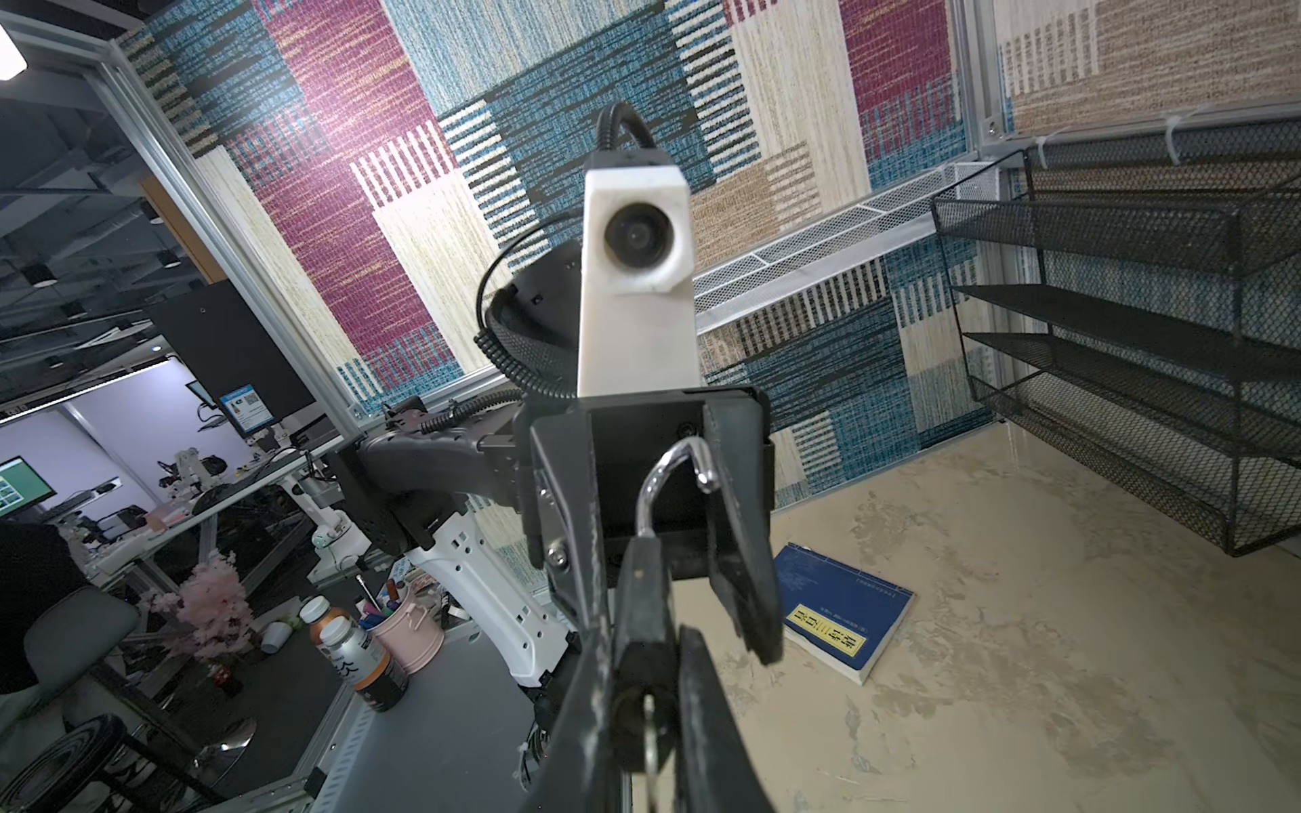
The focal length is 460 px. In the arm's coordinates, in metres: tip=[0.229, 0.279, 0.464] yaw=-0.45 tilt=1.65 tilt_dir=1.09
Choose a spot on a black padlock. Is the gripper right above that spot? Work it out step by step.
Black padlock: at (642, 634)
Spot straight below the gripper: below the picture
Error right in the picture ≈ 0.007 m
Error up in the picture ≈ -0.009 m, after correcting for the viewing angle (in raw pixels, the point is above the landing spot)
Picture right, in the arm's axes = (cos(yaw), sin(yaw)) = (cos(-0.45), sin(-0.45)) = (0.900, -0.435)
Picture up, in the arm's axes = (-sin(yaw), cos(yaw)) = (0.435, 0.900)
Move = error right × picture right + error up × picture up = 0.007 × (0.900, -0.435) + (-0.009) × (0.435, 0.900) = (0.002, -0.011) m
Target = tip + move = (0.229, 0.279) + (0.002, -0.011) = (0.231, 0.268) m
Distance to move = √(0.002² + (-0.011)²) = 0.011 m
Lined up (within 0.02 m)? 0.011 < 0.02, so yes
